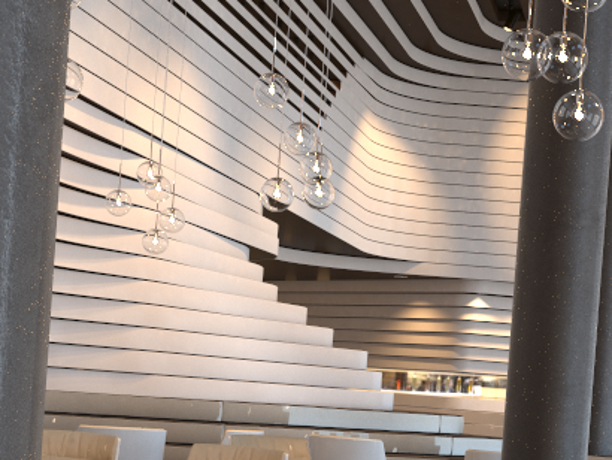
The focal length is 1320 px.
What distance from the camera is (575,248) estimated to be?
18.4 ft

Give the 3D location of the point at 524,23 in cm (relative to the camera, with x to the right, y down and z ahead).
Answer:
(283, -263, 1742)

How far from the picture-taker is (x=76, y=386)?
9962mm

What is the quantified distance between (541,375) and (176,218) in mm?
3691

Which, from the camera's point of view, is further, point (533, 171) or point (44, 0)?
point (533, 171)

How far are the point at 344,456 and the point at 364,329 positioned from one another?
36.4ft

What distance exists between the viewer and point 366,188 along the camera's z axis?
56.6 feet

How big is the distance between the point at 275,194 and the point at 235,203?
5585mm

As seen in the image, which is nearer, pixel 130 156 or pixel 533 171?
pixel 533 171

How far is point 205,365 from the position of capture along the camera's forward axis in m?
10.6

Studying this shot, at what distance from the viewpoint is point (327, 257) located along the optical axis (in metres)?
17.8

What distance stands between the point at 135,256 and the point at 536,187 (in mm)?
5019

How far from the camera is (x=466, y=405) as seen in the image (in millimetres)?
18585

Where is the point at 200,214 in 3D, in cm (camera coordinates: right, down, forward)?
(-88, -12, 1119)

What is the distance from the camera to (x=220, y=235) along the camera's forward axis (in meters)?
11.8

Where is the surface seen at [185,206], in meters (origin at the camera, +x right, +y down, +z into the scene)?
(-0.97, -0.17, 10.89)

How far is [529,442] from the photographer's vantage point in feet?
18.2

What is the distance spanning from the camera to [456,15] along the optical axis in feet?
54.8

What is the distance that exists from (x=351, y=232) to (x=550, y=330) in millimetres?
10972

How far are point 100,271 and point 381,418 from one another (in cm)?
285

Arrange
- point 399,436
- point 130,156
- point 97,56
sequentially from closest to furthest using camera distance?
point 97,56
point 130,156
point 399,436

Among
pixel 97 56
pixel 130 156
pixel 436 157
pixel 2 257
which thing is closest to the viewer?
pixel 2 257

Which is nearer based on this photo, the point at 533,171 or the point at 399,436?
the point at 533,171
